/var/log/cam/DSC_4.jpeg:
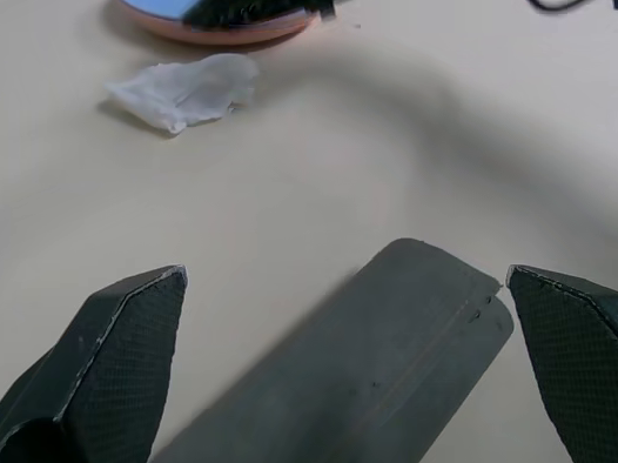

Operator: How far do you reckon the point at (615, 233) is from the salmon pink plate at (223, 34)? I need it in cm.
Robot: roughly 30.9 cm
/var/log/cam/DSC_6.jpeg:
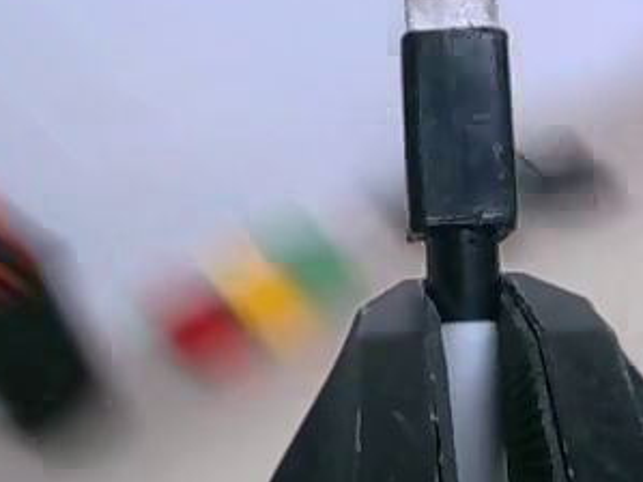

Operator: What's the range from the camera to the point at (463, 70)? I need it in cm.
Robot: roughly 10.1 cm
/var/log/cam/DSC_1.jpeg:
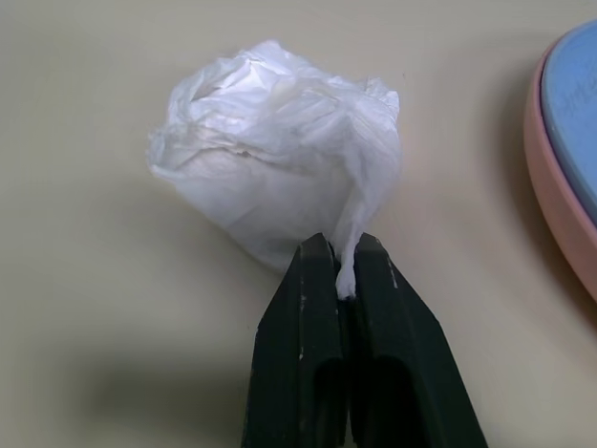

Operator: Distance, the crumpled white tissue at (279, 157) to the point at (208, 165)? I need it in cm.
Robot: roughly 2.0 cm
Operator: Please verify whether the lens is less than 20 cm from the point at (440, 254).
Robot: yes
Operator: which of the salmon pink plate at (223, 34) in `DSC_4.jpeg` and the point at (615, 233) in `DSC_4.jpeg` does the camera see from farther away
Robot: the salmon pink plate at (223, 34) in `DSC_4.jpeg`
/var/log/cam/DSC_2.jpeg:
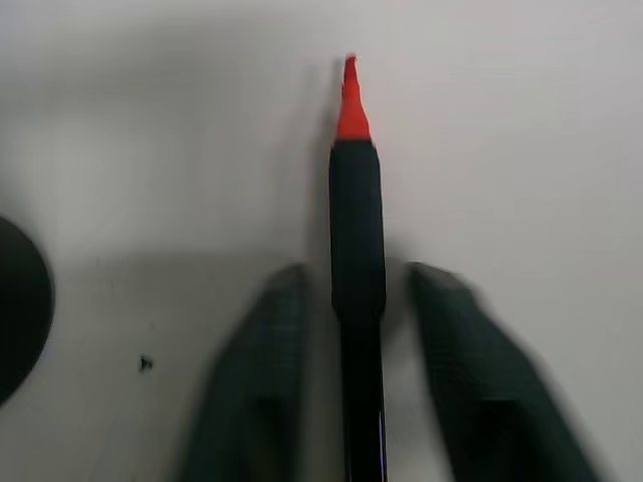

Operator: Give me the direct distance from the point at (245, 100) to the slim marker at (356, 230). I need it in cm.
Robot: roughly 5.7 cm
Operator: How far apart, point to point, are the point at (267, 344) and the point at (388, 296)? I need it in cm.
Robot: roughly 4.0 cm
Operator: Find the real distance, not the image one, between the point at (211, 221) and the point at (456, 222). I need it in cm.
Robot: roughly 6.8 cm
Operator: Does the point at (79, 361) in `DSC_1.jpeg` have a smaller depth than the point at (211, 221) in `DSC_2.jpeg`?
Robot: yes
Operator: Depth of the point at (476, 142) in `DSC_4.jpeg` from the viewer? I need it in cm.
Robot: roughly 31.1 cm
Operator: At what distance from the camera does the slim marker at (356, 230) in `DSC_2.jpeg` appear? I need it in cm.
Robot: roughly 9.4 cm
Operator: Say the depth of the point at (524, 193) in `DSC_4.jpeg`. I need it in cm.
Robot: roughly 27.8 cm
